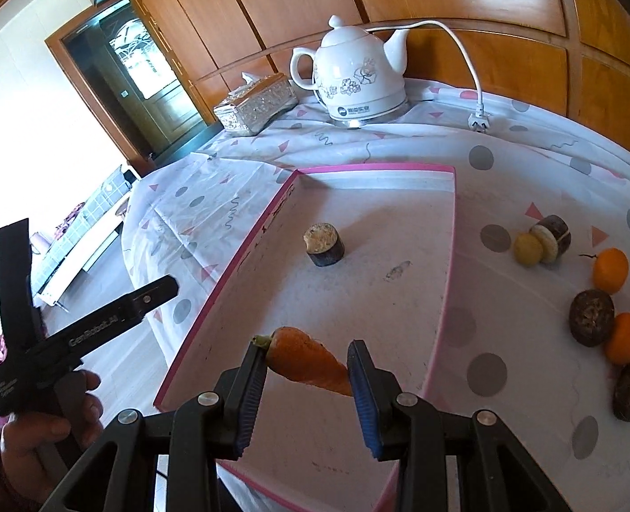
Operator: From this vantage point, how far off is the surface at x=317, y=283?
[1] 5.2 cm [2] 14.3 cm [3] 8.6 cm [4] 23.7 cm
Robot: 4
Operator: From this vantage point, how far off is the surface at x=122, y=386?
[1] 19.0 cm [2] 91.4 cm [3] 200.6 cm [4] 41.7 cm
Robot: 2
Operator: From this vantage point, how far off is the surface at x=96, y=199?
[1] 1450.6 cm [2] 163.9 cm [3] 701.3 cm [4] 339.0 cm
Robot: 2
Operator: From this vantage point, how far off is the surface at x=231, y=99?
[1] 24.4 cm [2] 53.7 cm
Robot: 2
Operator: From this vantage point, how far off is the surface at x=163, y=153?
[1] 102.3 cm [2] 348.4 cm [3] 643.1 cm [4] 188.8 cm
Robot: 2
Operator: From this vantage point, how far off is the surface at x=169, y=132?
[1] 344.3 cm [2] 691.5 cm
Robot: 1
